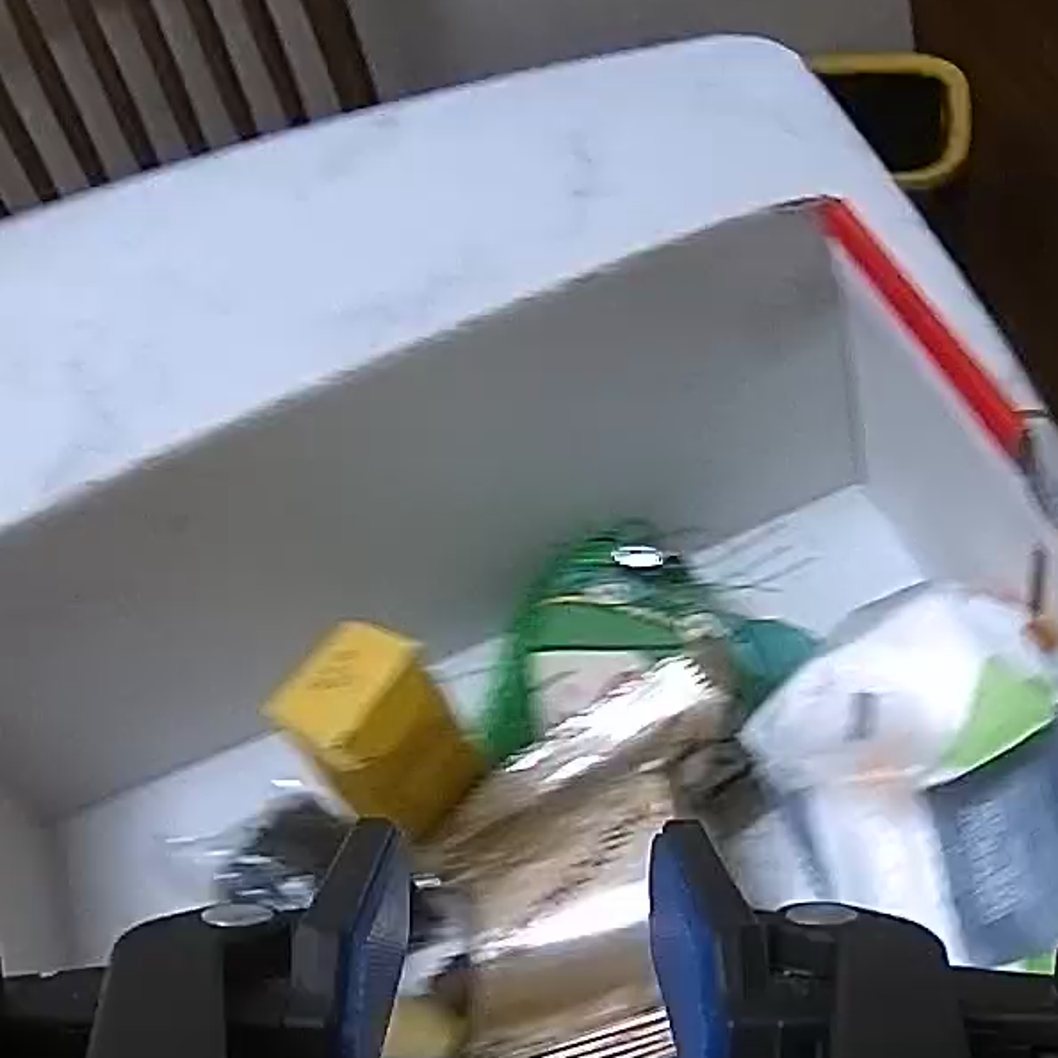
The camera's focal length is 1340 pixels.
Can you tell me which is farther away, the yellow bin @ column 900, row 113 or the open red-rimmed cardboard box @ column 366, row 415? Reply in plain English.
As for the yellow bin @ column 900, row 113 and the open red-rimmed cardboard box @ column 366, row 415, the farther away is the yellow bin.
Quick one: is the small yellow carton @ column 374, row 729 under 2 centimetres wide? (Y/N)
N.
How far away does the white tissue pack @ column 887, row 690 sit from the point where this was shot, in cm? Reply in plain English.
The distance from the camera to the white tissue pack @ column 887, row 690 is 27.7 centimetres.
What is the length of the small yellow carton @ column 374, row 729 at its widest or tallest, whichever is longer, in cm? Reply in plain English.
Measured along its longest side, the small yellow carton @ column 374, row 729 is about 5.2 centimetres.
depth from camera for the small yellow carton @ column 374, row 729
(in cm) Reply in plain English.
From the viewpoint of this photo, the small yellow carton @ column 374, row 729 is 29.3 centimetres away.
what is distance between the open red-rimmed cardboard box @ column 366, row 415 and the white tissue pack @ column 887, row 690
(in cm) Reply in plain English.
The distance from the open red-rimmed cardboard box @ column 366, row 415 to the white tissue pack @ column 887, row 690 is 14.2 centimetres.
